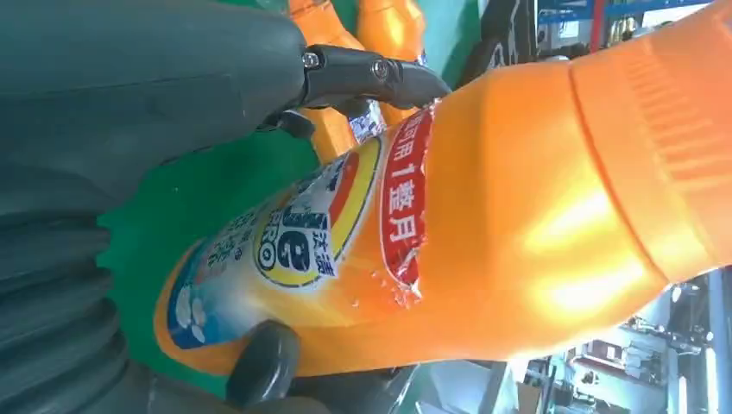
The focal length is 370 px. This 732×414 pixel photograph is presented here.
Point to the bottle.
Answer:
(483, 224)

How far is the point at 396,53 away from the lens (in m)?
0.40

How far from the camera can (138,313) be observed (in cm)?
25.8

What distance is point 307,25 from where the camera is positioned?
302 millimetres

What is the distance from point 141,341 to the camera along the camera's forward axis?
0.852 ft
